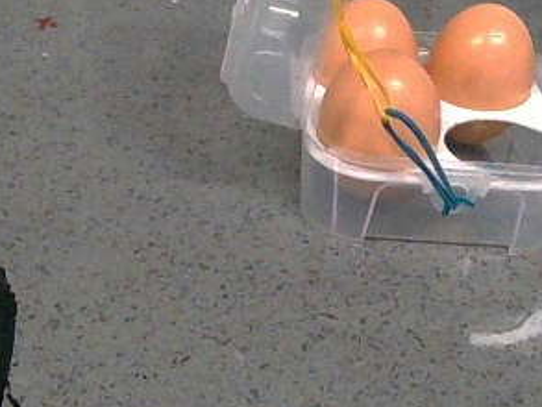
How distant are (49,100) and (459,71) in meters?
0.179

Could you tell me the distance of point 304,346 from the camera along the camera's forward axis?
0.737 feet

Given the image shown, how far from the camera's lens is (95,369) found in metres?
0.213

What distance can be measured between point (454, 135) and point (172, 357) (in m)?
0.143

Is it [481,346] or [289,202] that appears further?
[289,202]

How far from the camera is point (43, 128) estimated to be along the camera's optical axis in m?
0.309

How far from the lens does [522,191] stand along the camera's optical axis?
0.810 ft

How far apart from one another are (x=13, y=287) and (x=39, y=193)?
0.049 metres

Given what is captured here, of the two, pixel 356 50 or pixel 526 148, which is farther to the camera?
pixel 526 148

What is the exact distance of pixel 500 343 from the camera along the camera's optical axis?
23.2 cm

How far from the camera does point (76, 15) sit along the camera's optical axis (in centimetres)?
40.5

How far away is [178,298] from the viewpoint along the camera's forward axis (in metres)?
0.237

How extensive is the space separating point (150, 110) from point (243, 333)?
0.449 feet

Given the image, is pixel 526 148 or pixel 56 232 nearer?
pixel 56 232

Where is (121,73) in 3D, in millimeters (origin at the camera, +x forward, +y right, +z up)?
(353, -73, 64)

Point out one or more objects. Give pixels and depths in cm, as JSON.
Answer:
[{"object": "box", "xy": [509, 202], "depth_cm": 25.0}]

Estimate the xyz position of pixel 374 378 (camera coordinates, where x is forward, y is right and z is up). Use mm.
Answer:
(217, 29, -50)

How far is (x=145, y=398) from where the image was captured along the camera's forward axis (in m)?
0.206
